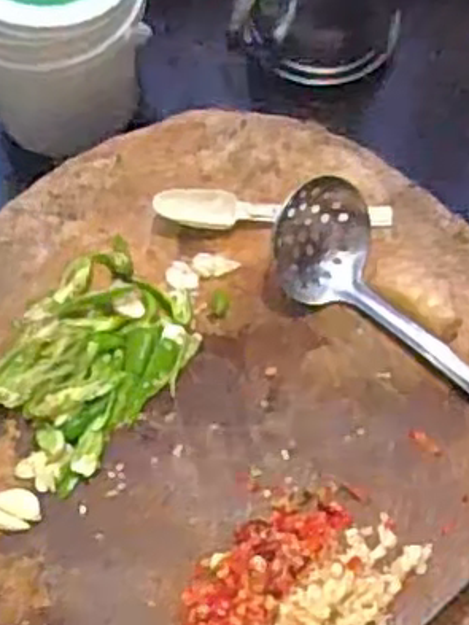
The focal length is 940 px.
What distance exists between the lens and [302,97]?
0.75 m

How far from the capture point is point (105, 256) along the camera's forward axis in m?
0.56

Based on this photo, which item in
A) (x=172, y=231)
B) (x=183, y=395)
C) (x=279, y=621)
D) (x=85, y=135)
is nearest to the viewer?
(x=279, y=621)

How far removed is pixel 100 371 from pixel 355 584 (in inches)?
7.17

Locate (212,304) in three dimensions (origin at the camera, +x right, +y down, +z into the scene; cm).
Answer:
(-1.3, -0.4, 55.2)

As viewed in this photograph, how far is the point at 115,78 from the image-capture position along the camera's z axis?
643mm

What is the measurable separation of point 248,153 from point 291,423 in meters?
0.18

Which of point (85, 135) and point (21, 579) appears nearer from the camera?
point (21, 579)

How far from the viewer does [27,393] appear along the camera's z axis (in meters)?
0.52

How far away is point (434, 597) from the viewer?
1.587 ft

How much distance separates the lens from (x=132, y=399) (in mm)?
524

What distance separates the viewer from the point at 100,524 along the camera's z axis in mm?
501

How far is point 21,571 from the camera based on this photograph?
1.608 feet

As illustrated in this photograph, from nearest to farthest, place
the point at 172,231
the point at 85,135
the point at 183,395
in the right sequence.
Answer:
1. the point at 183,395
2. the point at 172,231
3. the point at 85,135

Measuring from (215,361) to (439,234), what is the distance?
15.7 centimetres

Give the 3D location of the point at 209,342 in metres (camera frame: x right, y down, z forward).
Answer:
(-0.015, 0.017, 0.539)

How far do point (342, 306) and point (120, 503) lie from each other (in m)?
0.17

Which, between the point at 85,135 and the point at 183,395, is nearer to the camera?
the point at 183,395

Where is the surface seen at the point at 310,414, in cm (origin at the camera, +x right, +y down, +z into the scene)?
(4.3, 5.7, 52.5)

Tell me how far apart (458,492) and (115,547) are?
0.623 ft

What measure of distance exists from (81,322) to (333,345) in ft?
0.47

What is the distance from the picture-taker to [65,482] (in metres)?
0.51

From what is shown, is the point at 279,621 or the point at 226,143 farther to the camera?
the point at 226,143
